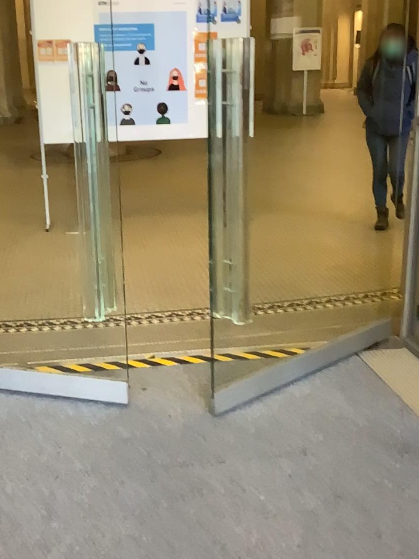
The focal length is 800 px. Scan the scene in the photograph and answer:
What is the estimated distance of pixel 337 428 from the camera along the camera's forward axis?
10.7ft

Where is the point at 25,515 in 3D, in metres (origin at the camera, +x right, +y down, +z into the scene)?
(-0.62, 0.79, 2.65)

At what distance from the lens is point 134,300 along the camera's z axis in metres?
4.74

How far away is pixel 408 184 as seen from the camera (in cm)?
396

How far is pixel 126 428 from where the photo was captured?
3286 mm

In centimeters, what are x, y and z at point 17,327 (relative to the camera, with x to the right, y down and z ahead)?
(-106, 26, 436)

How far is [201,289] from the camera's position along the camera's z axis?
495 cm

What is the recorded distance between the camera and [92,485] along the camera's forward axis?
2.84 meters

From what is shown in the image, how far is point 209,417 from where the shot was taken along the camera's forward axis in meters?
3.37

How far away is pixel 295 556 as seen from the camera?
96.2 inches

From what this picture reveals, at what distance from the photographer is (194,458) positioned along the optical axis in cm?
303

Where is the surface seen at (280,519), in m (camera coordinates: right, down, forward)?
(0.23, 0.79, 2.64)
